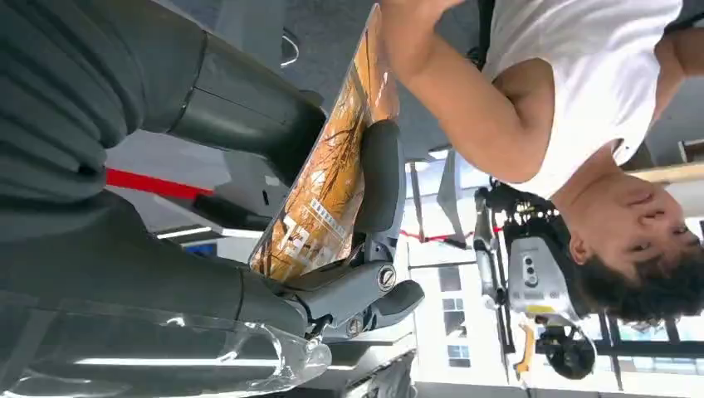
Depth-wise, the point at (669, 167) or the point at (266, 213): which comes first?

point at (266, 213)

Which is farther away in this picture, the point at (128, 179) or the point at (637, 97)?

point at (128, 179)

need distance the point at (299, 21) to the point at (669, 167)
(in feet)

7.0

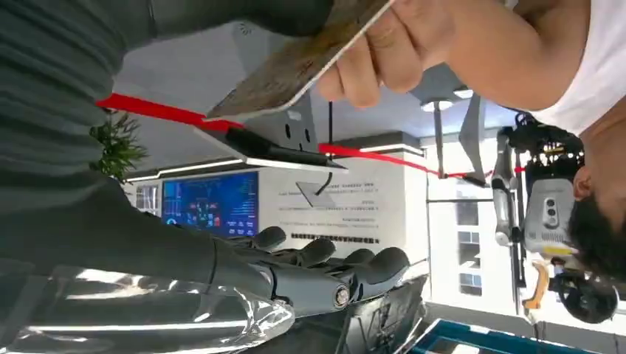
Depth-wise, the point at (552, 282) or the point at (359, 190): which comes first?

point at (552, 282)

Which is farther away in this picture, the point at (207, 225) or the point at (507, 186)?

point at (207, 225)

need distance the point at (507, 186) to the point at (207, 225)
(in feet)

17.7

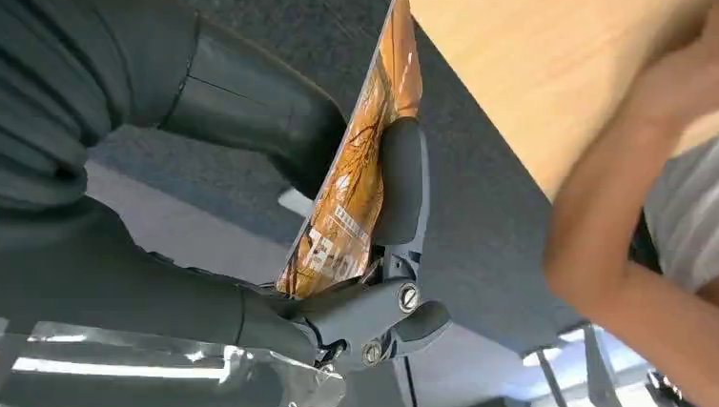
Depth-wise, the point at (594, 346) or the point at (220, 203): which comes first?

point at (220, 203)

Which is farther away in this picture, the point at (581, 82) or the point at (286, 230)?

point at (286, 230)

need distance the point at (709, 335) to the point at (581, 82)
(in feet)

1.0

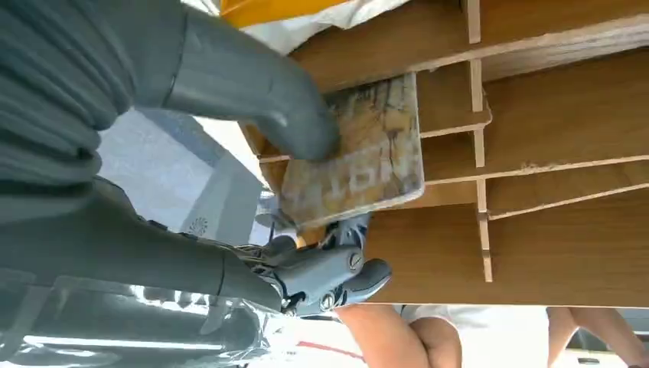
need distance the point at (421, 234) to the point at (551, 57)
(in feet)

0.4

